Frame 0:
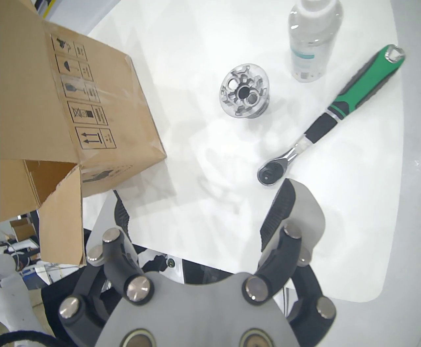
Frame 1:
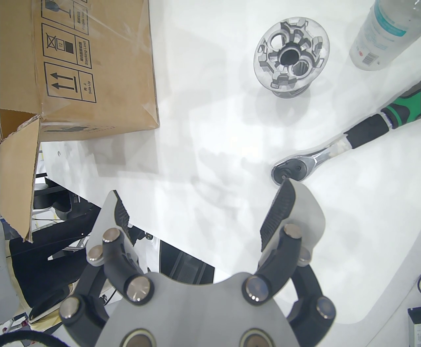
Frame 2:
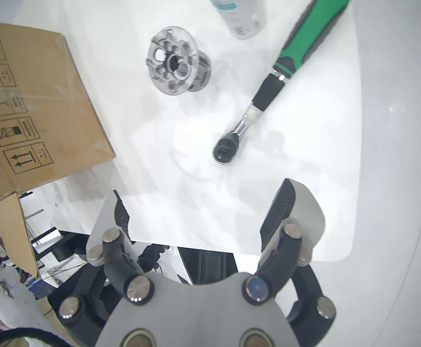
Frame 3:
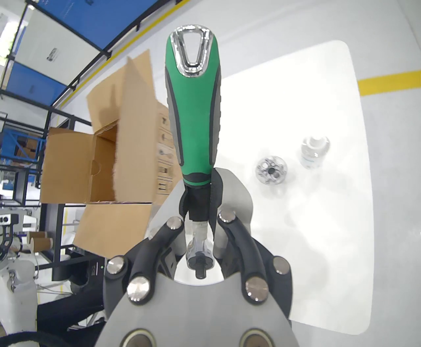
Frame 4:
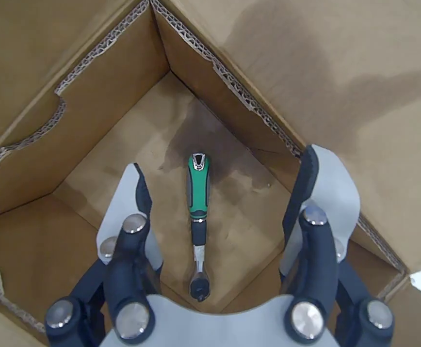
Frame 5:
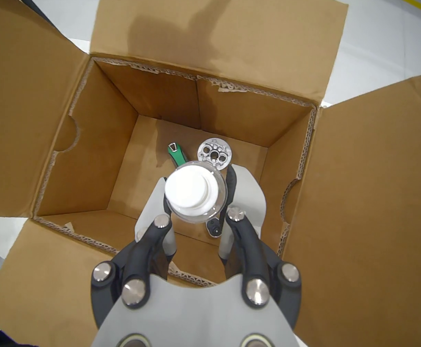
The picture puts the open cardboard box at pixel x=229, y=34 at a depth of 18.2 cm.
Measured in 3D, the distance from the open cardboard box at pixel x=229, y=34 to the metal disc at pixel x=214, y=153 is 17.4 cm.
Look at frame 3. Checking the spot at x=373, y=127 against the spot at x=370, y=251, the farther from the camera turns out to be the spot at x=373, y=127.
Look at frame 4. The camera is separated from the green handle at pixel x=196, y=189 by 29.5 cm.
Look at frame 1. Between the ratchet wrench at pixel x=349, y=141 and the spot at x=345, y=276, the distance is 16.6 cm.
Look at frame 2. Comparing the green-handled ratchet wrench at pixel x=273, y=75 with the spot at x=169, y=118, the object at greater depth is the spot at x=169, y=118.
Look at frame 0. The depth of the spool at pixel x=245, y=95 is 18.0 cm.
